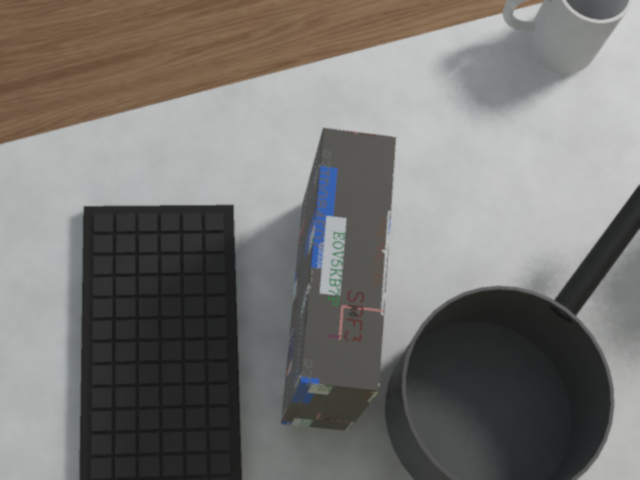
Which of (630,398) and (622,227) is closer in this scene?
(622,227)

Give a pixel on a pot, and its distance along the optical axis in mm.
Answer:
(509, 379), 1000 mm

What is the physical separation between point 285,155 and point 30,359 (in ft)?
0.94

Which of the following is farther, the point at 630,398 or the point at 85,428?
the point at 630,398

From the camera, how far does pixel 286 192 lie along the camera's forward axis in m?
1.04

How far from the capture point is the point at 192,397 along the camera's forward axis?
0.95m

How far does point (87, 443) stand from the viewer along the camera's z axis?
0.93 metres

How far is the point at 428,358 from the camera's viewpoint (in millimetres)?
998

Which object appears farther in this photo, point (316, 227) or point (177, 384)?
point (177, 384)

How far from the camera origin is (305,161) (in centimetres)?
105.0

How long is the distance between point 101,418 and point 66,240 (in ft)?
0.54

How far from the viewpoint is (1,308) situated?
0.97 m

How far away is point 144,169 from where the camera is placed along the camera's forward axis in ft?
3.38

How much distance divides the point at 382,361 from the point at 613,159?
0.30 metres

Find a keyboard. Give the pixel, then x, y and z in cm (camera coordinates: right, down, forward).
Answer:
[159,344], at (-13.4, 8.7, 96.5)

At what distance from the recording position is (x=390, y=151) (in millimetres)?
883

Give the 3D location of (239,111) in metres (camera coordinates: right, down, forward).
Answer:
(-0.074, -0.118, 1.059)

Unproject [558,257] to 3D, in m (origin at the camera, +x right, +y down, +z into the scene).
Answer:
(0.216, 0.016, 1.047)

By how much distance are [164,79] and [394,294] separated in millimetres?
1032
